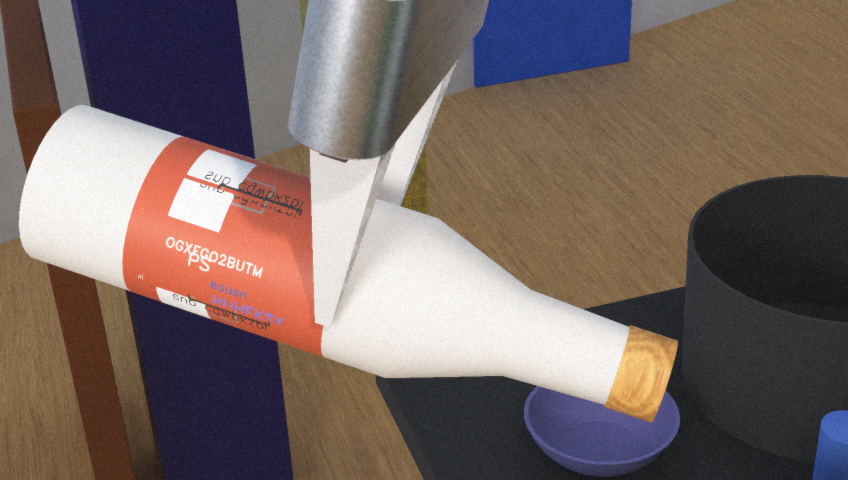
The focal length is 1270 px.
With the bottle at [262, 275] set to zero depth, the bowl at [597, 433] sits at 18 in.
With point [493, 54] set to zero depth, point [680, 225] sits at -27 in.
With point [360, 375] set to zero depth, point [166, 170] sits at -82 in.
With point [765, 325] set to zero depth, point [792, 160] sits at 96 in.
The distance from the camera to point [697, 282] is 34 in.
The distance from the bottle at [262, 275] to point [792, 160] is 118 in.
